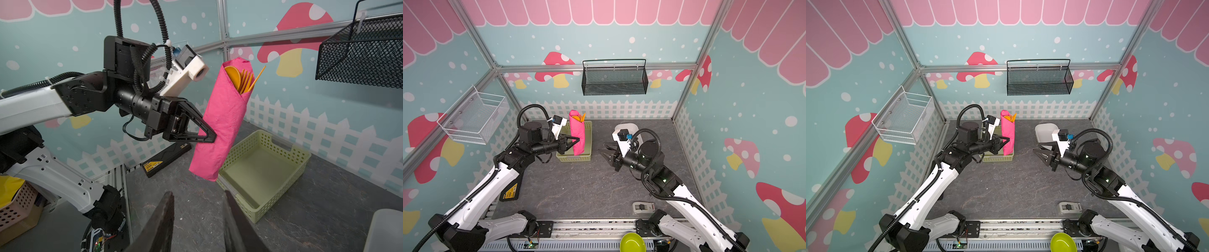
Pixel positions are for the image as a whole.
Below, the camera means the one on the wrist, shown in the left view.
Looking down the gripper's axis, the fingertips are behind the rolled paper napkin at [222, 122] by 133mm.
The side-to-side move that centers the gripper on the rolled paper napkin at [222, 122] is 41mm right.
